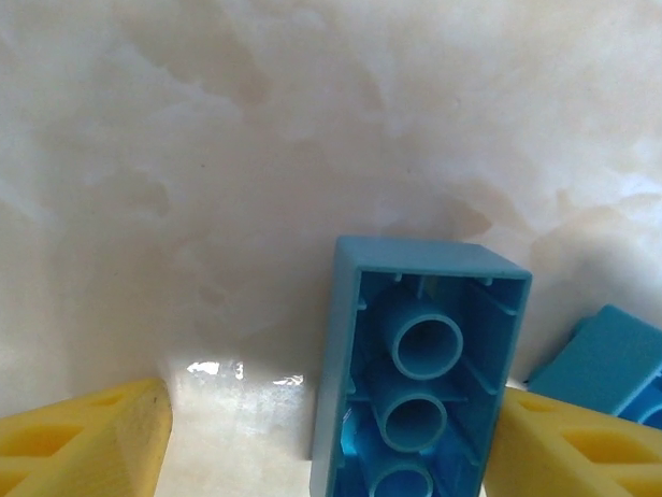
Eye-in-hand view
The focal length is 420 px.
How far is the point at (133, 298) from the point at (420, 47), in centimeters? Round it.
8 cm
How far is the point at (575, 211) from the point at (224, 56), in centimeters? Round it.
8 cm
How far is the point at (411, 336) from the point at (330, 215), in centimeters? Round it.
3 cm
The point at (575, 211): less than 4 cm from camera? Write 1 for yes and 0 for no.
0
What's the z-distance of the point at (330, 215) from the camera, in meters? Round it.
0.09 m
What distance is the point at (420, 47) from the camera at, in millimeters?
83 mm
